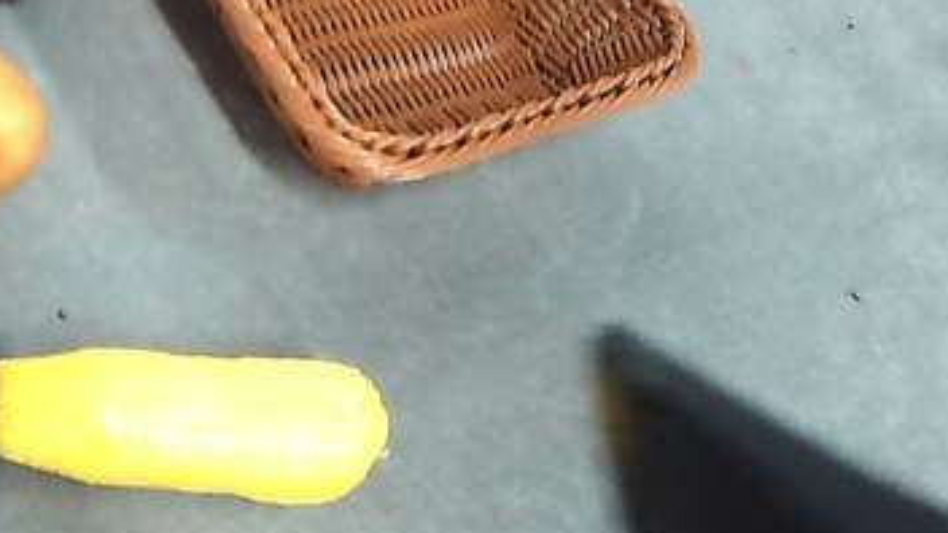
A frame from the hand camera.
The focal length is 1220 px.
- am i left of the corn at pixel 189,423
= no
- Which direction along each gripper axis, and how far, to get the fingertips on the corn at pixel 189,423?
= 3.2 centimetres left / 14.2 centimetres down / 19.8 centimetres forward
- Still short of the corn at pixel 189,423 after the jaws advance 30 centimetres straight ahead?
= no
